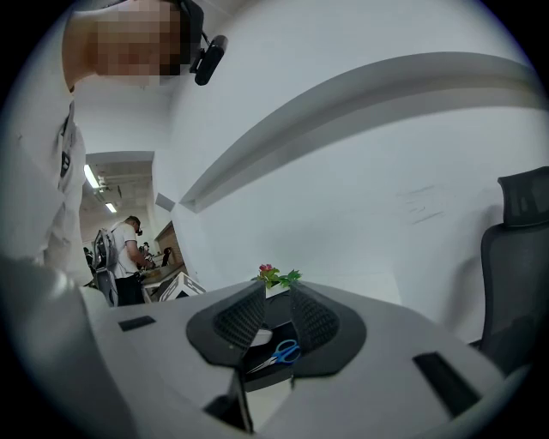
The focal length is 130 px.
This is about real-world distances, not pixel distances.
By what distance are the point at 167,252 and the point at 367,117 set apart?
357.2cm

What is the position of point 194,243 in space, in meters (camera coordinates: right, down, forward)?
(-0.803, 0.249, 1.122)

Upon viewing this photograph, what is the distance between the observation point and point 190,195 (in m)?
1.02

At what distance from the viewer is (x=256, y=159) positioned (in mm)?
665

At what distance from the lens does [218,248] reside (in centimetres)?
107.7

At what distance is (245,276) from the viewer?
933 mm

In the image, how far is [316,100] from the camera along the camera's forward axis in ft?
1.21

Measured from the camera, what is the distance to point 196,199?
113.8cm

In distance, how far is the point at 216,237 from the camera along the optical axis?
1058mm

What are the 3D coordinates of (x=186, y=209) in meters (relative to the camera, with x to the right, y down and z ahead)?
(-0.894, -0.077, 1.131)

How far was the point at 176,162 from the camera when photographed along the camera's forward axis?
997 millimetres

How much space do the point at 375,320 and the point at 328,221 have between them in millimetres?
513

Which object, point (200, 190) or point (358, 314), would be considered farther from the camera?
point (200, 190)

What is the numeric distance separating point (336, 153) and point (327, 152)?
0.04 m

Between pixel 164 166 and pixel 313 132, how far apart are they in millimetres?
1405

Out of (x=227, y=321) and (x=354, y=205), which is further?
(x=354, y=205)

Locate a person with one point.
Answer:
(129, 258)

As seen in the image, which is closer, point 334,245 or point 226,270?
point 334,245

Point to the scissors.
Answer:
(280, 352)
